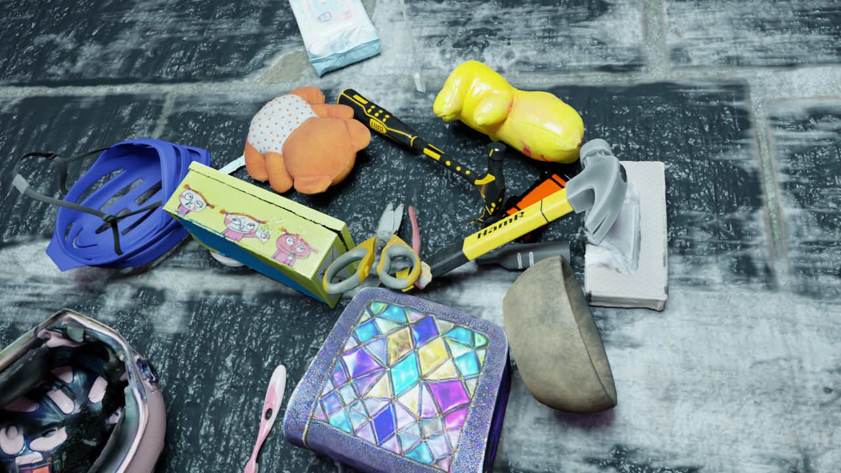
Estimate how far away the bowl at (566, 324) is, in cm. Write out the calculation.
Opposite edges: (535, 264), (589, 413)
Actual span ≈ 16.4 cm
Span in pixels = √((589 - 535)² + (413 - 264)²) = 158 px
Focal length ≈ 600 px
Distance = focal length · actual span / span in pixels = 600 · 16.4 / 158 = 62.3 cm
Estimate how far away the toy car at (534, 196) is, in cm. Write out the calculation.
Opposite edges: (568, 177), (520, 238)
Actual span ≈ 9.6 cm
Span in pixels = √((568 - 520)² + (238 - 177)²) = 78 px
Distance = focal length · actual span / span in pixels = 600 · 9.6 / 78 = 73.8 cm
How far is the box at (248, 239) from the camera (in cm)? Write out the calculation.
Opposite edges: (177, 189), (333, 262)
Actual span ≈ 21.6 cm
Span in pixels = √((333 - 177)² + (262 - 189)²) = 172 px
Distance = focal length · actual span / span in pixels = 600 · 21.6 / 172 = 75.3 cm
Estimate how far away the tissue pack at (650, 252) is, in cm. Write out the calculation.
Opposite edges: (628, 160), (627, 307)
Actual span ≈ 17.3 cm
Span in pixels = √((628 - 627)² + (307 - 160)²) = 147 px
Distance = focal length · actual span / span in pixels = 600 · 17.3 / 147 = 70.6 cm
